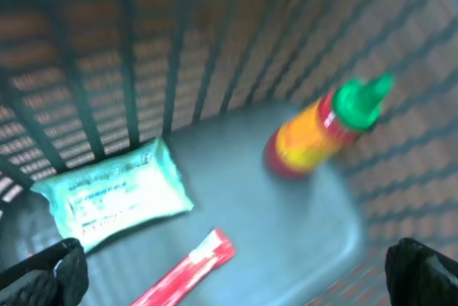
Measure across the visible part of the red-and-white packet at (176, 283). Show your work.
Real size ~ 2.6 cm
Edge pixels: (167, 273), (186, 294)
Size in the image = sqrt((186 - 167)**2 + (294 - 273)**2) = 28 px
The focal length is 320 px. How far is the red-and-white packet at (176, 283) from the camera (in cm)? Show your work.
Distance from the camera = focal length * real size / size in the image = 320 * 2.6 / 28 = 29.7 cm
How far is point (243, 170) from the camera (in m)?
0.380
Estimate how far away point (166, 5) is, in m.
0.188
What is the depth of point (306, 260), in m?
0.365
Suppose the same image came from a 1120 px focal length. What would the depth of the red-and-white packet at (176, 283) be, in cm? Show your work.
Distance from the camera = focal length * real size / size in the image = 1120 * 2.6 / 28 = 104.0 cm
